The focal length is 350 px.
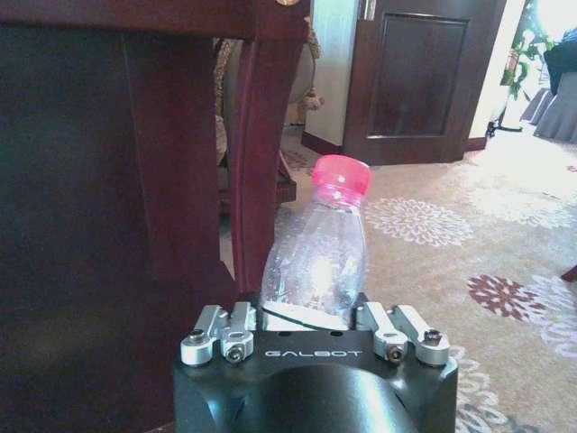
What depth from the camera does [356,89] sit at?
5.873ft

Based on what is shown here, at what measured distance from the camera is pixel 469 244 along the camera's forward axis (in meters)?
1.23

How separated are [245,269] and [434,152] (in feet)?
5.93

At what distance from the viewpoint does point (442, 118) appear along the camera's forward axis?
1.98 meters

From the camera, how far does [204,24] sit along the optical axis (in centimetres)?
37.4

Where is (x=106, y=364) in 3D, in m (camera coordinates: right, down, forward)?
(-0.338, 0.278, 0.666)

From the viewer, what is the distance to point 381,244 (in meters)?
1.20

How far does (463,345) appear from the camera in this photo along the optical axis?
808 mm

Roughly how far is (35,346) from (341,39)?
179.4cm

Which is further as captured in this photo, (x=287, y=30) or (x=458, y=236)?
(x=458, y=236)

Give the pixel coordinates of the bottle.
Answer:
(315, 248)

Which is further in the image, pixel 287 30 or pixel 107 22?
pixel 287 30

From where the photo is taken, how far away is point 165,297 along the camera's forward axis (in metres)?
0.82

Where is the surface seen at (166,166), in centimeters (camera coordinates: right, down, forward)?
(-25.5, -11.3, 75.9)

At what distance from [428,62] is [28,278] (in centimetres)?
191.6

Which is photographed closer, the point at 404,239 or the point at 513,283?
the point at 513,283

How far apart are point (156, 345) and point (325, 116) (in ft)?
5.47

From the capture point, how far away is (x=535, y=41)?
261.5 centimetres
